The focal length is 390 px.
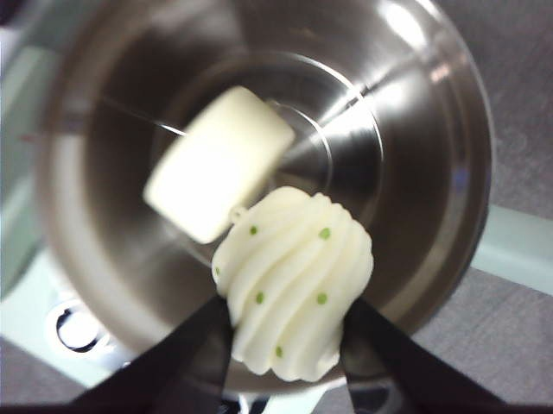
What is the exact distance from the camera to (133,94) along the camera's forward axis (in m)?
0.149

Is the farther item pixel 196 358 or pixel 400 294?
pixel 400 294

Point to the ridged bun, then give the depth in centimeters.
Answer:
(295, 284), 10.0 centimeters

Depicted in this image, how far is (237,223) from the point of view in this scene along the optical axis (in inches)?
4.37

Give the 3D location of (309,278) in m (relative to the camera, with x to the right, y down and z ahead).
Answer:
(0.007, 0.019, 0.100)

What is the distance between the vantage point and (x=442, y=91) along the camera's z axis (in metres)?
0.130

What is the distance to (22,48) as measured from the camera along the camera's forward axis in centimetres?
14.5

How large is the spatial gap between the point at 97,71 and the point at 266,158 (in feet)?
0.212

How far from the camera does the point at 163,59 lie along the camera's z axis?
14.6cm

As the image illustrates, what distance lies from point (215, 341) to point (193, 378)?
0.014 metres

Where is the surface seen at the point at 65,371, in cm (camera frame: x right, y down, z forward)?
(-12.7, 9.7, 22.7)

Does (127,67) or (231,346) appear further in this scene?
(127,67)

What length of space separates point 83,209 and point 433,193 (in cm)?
12.8

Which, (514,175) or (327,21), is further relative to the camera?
(514,175)

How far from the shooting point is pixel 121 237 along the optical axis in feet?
0.492

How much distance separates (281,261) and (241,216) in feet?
0.061

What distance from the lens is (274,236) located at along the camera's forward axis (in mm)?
105

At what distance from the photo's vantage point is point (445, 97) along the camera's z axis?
130 mm
